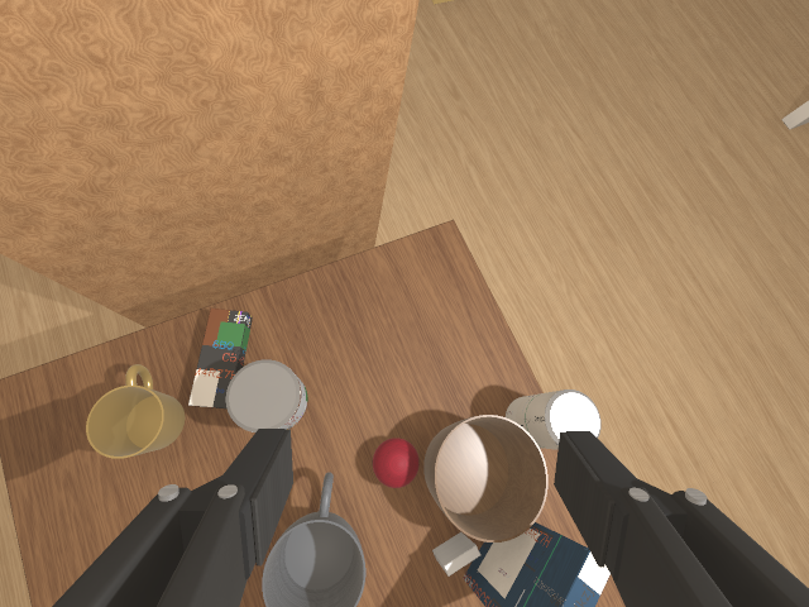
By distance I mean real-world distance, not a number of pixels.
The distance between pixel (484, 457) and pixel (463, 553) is 119 mm.
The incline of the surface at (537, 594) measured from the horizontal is 90 deg.
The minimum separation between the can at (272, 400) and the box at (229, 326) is 15 mm.
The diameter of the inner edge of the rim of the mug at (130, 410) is 70 mm.
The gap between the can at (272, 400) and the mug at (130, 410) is 71 mm.
